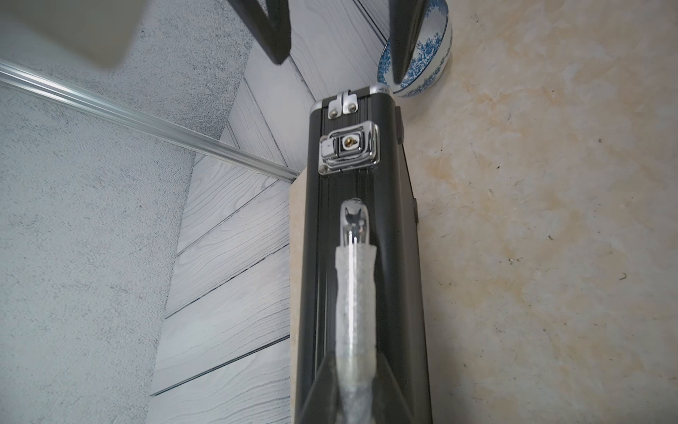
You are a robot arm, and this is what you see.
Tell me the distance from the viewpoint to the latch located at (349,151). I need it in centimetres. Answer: 14.3 centimetres
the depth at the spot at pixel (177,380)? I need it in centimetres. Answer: 43.8 centimetres
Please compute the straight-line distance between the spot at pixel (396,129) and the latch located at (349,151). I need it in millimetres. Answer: 36 millimetres
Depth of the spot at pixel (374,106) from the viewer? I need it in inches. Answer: 6.0 inches
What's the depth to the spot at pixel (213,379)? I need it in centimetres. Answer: 45.6 centimetres
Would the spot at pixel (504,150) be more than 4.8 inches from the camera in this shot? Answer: yes
